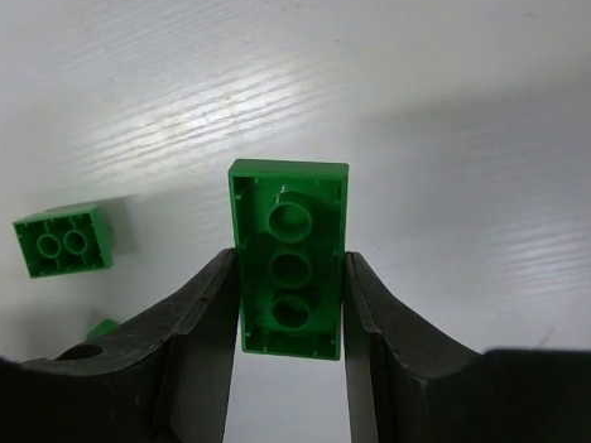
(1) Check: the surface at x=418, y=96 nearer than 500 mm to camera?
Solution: Yep
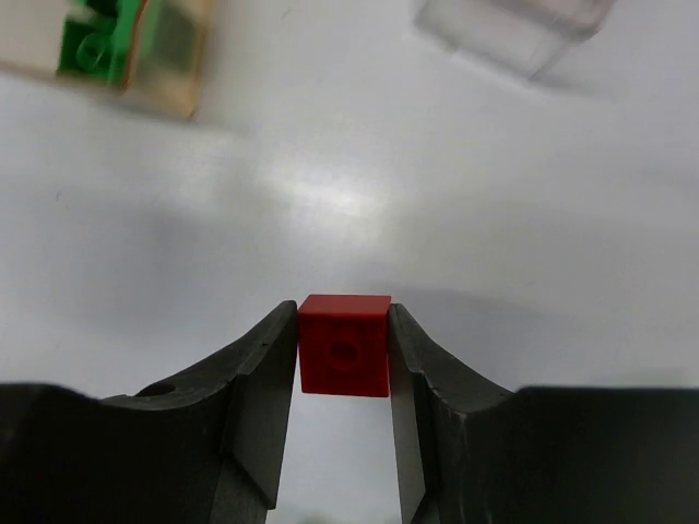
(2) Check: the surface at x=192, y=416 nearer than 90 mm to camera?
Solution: Yep
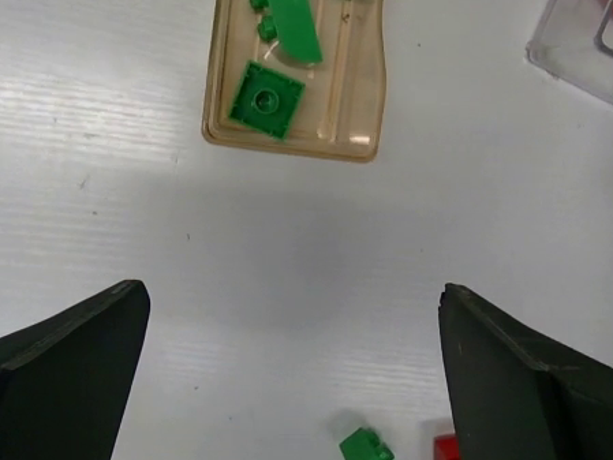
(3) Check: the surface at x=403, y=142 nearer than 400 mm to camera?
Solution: Yep
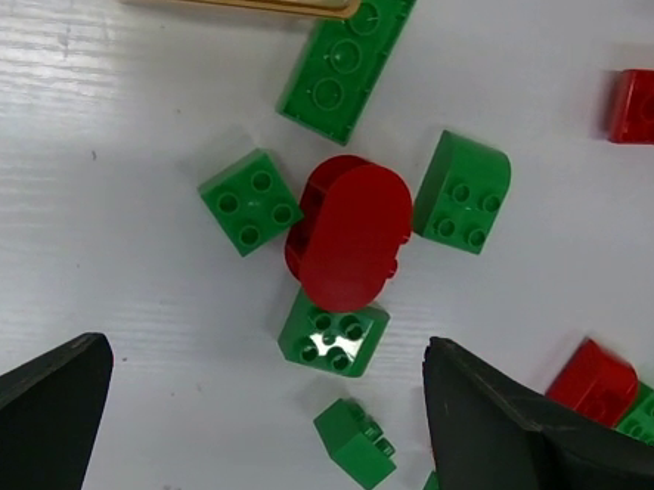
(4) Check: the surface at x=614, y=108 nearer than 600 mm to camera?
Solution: Yep
